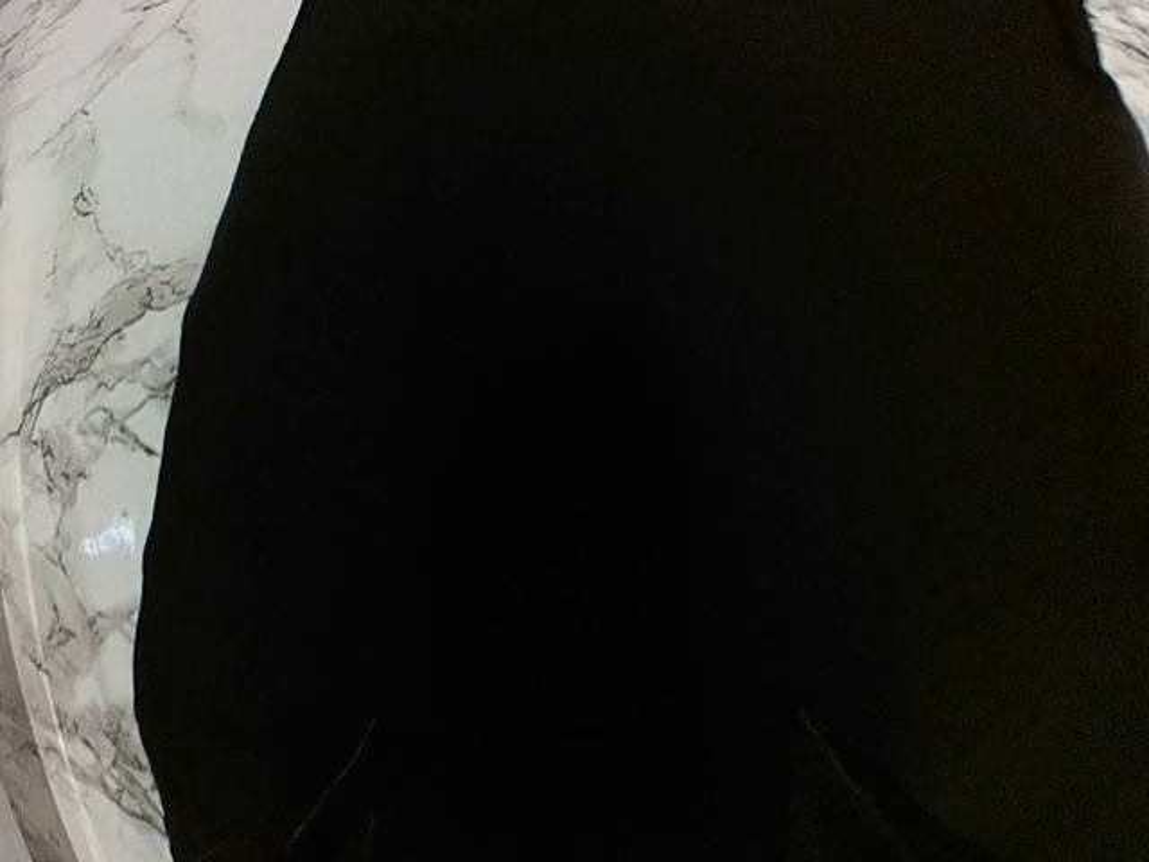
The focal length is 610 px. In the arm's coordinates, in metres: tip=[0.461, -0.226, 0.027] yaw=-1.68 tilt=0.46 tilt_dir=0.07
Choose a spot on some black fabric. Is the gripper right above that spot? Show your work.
Black fabric: pixel (659, 390)
Where the gripper would land: (596, 735)
Error right in the picture ≈ 0.011 m
Error up in the picture ≈ 0.063 m
Picture right, in the arm's axes = (cos(yaw), sin(yaw)) = (cos(-1.68), sin(-1.68)) = (-0.109, -0.994)
Picture up, in the arm's axes = (-sin(yaw), cos(yaw)) = (0.994, -0.109)
Move = error right × picture right + error up × picture up = 0.011 × (-0.109, -0.994) + 0.063 × (0.994, -0.109) = (0.061, -0.018) m
Target = tip + move = (0.461, -0.226) + (0.061, -0.018) = (0.522, -0.244) m
Length of the move = √(0.061² + (-0.018)²) = 0.064 m
Lined up (within 0.02 m)? 0.064 ≥ 0.02, so no
